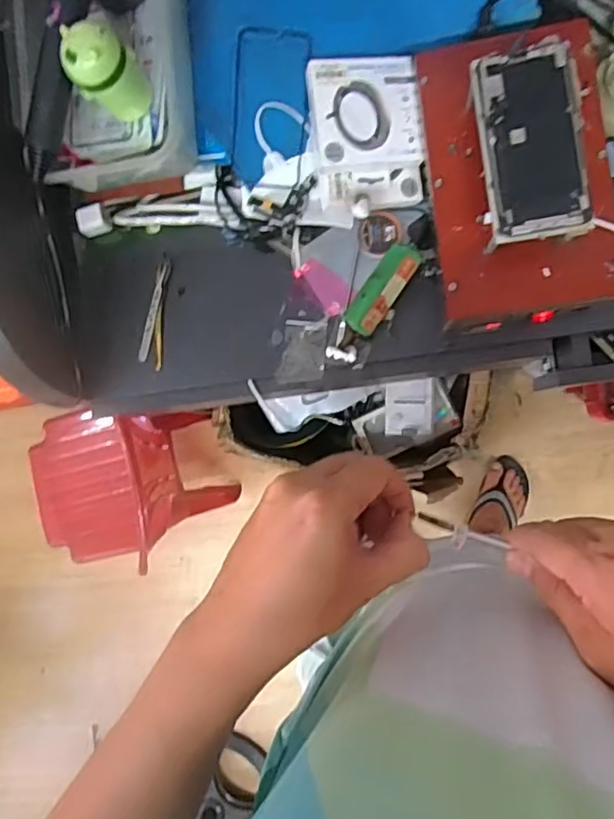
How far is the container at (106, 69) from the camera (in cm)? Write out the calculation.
Opposite edges: (63, 25), (142, 118)
True size parallel to the image plane ≈ 11.3 cm
Apparent size = √((142 − 63)² + (118 − 25)²) = 122 px
Focal length ≈ 580 px
Depth = focal length × true size / apparent size = 580 × 11.3 / 122 = 53.7 cm
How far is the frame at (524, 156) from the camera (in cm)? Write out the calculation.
Opposite edges: (520, 51), (545, 238)
True size parallel to the image plane ≈ 15.9 cm
Apparent size = √((545 − 520)² + (238 − 51)²) = 189 px
Depth = focal length × true size / apparent size = 580 × 15.9 / 189 = 48.8 cm
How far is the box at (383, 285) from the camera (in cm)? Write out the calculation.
Opposite edges: (411, 245), (354, 332)
True size parallel to the image plane ≈ 11.0 cm
Apparent size = √((411 − 354)² + (332 − 245)²) = 104 px
Depth = focal length × true size / apparent size = 580 × 11.0 / 104 = 61.3 cm
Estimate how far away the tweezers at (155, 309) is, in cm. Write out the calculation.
Opposite edges: (165, 258), (154, 370)
True size parallel to the image plane ≈ 12.9 cm
Apparent size = √((165 − 154)² + (370 − 258)²) = 113 px
Depth = focal length × true size / apparent size = 580 × 12.9 / 113 = 66.2 cm
